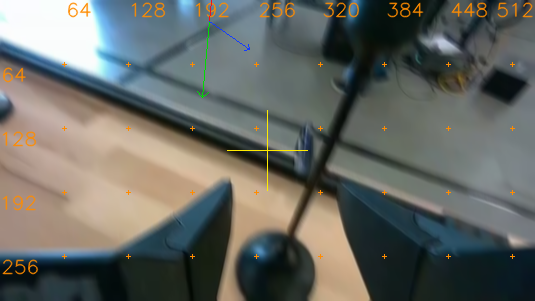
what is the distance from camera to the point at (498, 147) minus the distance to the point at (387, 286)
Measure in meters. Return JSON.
{"estimate_m": 1.83}
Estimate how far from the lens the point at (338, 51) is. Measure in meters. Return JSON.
{"estimate_m": 2.44}
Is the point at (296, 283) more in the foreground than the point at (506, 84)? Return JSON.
{"estimate": true}
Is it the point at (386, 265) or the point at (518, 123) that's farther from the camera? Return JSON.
{"estimate": "point at (518, 123)"}
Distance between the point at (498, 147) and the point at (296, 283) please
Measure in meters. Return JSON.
{"estimate_m": 2.33}
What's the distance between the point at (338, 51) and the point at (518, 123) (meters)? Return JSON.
{"estimate_m": 1.55}
